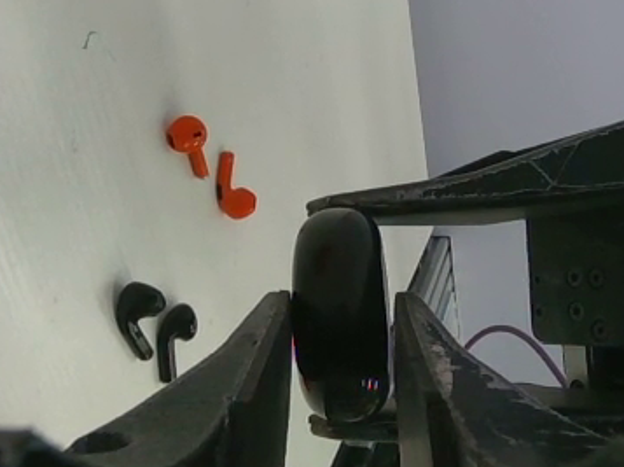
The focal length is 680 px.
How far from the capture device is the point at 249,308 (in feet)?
1.166

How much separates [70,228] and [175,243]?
6.4 cm

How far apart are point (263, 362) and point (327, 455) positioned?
1.252 feet

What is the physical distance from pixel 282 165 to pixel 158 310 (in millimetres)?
159

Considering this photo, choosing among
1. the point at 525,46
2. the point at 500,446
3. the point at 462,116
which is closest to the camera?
the point at 500,446

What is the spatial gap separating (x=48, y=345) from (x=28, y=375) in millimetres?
11

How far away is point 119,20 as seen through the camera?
25.6cm

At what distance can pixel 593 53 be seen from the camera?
2.316 feet

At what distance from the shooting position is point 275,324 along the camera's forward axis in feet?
0.398

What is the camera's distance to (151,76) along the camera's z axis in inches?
10.84

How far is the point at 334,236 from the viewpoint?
14.6 centimetres

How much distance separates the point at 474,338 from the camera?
912 mm

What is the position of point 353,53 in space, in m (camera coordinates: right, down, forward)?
(0.032, -0.138, 0.517)

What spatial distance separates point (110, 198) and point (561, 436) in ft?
0.682

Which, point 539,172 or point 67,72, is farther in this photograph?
point 67,72

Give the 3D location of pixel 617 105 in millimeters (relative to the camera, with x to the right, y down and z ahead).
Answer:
(334, -139, 720)

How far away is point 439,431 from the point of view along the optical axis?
0.267ft

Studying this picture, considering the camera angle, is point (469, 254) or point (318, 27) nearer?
point (318, 27)

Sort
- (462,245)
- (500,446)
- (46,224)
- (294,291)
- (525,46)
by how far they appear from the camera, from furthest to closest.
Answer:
1. (462,245)
2. (525,46)
3. (46,224)
4. (294,291)
5. (500,446)

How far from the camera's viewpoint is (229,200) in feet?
1.057

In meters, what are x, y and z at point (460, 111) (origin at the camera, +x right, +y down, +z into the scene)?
(0.174, -0.143, 0.784)

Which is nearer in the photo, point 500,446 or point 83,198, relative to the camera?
point 500,446

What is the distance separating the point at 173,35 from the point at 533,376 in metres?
0.758
